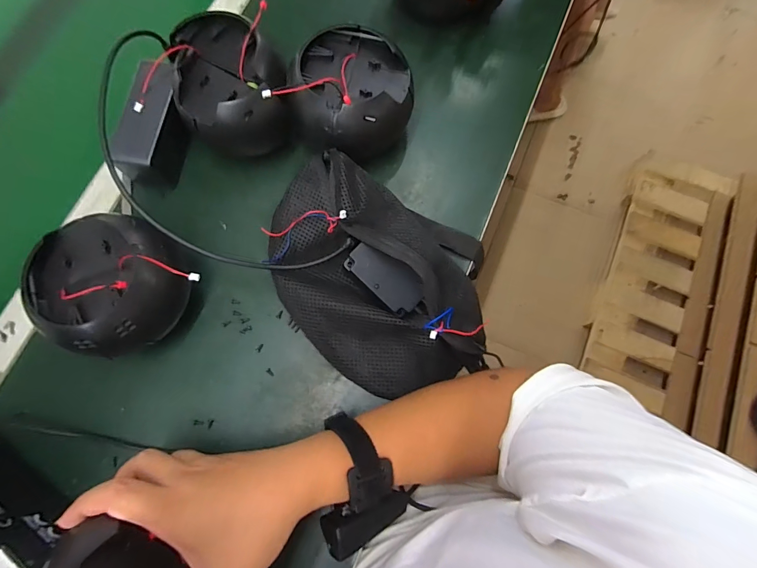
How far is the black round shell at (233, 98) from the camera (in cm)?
43.2
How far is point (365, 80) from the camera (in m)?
0.377
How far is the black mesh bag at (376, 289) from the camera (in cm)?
37.8
